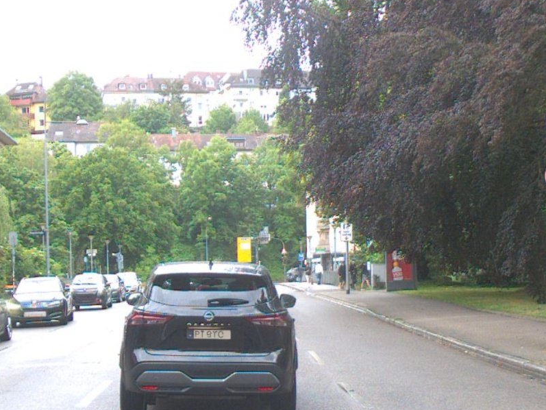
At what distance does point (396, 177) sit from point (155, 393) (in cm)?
2614

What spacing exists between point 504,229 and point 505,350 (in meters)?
14.4

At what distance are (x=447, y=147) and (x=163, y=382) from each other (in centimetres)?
2349

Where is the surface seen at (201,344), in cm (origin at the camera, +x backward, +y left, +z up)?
(-1053, 68, -127)

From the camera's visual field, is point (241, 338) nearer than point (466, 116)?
Yes

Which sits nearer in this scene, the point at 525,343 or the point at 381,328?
the point at 525,343

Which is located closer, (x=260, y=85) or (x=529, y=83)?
(x=529, y=83)

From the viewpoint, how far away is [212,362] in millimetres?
10476

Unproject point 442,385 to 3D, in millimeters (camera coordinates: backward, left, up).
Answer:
(-15145, -2328, -2366)

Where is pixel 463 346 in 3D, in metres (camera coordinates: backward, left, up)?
(-22.97, -3.96, -2.81)

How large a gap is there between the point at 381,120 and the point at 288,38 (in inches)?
260

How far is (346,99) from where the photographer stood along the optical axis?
4686 centimetres

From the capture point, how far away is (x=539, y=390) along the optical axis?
47.9ft

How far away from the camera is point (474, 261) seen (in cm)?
4921

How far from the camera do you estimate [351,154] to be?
1757 inches

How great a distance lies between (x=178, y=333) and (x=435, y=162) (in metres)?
25.0

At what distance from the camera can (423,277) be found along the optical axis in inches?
2404

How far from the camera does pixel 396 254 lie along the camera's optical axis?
2176 inches

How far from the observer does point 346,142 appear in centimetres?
4031

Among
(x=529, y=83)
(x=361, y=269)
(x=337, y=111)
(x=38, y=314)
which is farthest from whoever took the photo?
(x=361, y=269)

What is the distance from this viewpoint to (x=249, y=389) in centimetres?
1047

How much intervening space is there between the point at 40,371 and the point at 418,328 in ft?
43.9

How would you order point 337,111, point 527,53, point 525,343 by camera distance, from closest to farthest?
1. point 525,343
2. point 527,53
3. point 337,111
